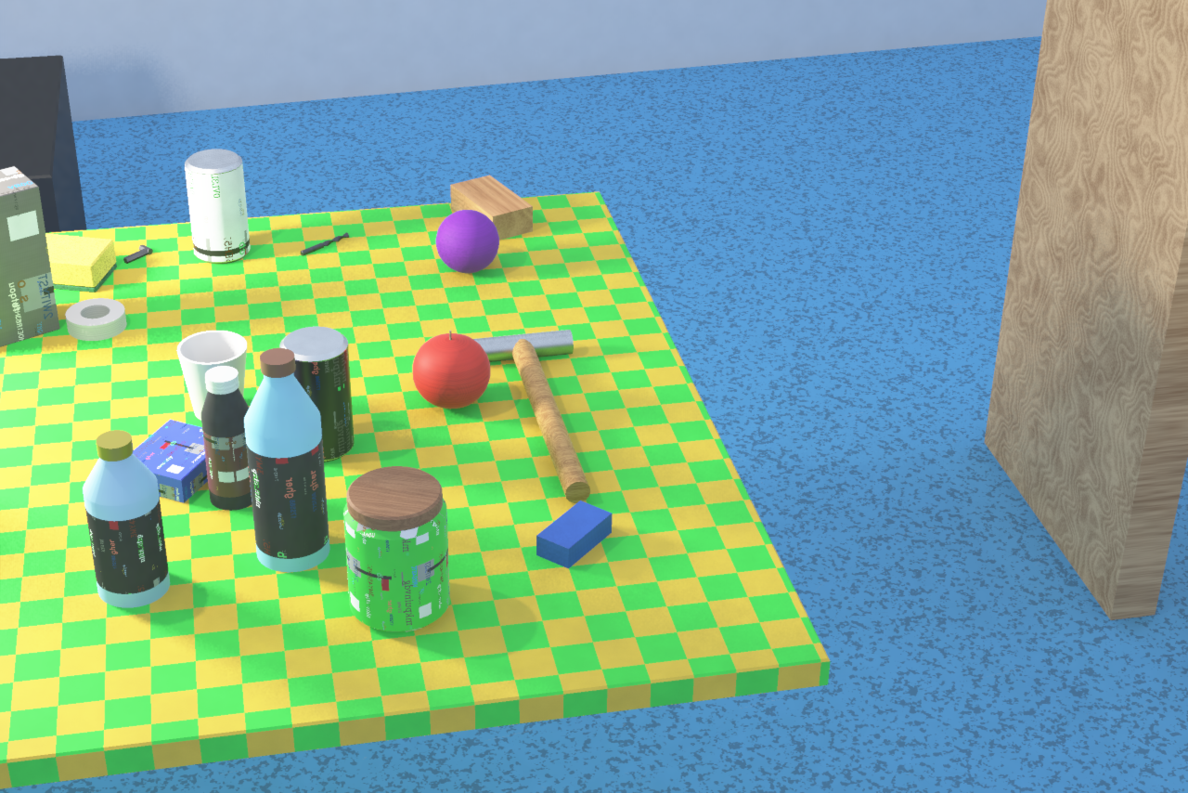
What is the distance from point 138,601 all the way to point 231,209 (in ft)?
2.20

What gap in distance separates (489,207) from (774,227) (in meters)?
1.99

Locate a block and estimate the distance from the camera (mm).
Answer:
[574, 534], 1740 mm

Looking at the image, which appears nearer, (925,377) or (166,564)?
(166,564)

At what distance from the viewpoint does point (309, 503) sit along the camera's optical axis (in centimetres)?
169.4

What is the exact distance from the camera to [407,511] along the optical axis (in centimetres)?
159.3

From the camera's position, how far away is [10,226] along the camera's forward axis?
6.602 ft

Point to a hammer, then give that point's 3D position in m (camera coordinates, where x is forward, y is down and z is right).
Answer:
(544, 398), at (1.940, 0.002, -0.051)

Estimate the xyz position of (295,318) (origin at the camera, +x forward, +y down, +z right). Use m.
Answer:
(2.132, -0.088, -0.336)

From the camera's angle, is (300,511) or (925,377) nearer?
(300,511)

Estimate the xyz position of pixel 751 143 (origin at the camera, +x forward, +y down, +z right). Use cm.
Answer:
(462.0, -61.6, 38.3)

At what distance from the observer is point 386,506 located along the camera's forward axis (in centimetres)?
159.9

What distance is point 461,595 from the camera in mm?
1696

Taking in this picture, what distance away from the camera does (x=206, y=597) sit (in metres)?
1.69

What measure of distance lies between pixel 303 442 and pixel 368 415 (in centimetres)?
29.8

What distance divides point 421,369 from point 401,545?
37.2cm

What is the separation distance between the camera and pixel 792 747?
274.8 centimetres

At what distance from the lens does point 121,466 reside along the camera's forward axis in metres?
1.62

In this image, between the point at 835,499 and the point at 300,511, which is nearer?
the point at 300,511
